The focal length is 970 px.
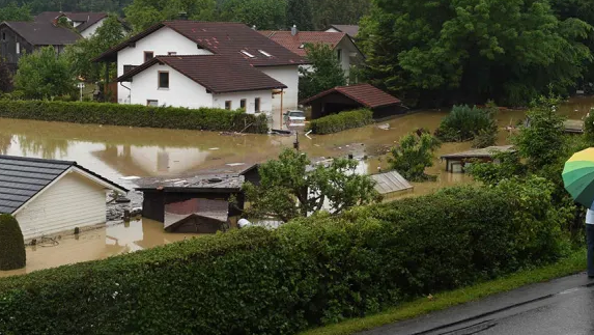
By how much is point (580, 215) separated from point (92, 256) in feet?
35.5

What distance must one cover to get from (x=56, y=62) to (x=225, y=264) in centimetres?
4622

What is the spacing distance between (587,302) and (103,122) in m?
39.7

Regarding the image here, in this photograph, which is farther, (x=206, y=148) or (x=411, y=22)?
(x=411, y=22)

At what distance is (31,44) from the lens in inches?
3064

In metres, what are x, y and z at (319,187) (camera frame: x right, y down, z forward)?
(0.46, 0.40, 19.88)

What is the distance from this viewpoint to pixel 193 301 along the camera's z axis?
1000 centimetres

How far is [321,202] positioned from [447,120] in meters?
25.6

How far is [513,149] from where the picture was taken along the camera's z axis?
61.1 ft

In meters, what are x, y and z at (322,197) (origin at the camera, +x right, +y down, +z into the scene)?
(0.52, 0.61, 19.83)

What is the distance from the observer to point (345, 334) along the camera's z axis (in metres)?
10.8

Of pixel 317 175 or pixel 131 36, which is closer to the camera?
pixel 317 175

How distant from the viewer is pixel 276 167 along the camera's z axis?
20.0 m

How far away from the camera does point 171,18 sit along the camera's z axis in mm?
73433

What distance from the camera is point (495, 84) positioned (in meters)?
59.3

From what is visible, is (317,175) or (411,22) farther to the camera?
(411,22)

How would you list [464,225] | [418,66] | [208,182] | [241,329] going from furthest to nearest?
[418,66], [208,182], [464,225], [241,329]

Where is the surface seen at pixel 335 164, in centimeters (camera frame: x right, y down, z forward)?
(79, -6, 2028)

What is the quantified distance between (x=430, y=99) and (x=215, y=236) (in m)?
48.9

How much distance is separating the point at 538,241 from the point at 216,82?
36304mm

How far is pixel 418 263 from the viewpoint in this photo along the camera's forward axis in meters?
12.2

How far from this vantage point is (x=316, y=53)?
58.5m

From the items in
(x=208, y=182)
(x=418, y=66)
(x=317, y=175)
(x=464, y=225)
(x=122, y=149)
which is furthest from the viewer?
(x=418, y=66)
